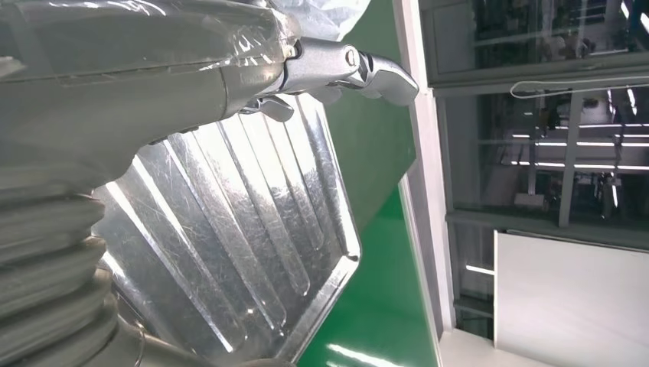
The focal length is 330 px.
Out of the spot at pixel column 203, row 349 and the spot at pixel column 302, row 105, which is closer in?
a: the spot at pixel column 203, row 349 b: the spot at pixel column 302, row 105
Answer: a: the spot at pixel column 203, row 349
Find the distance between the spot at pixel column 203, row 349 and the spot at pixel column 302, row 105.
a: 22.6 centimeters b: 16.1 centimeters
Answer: a: 22.6 centimeters
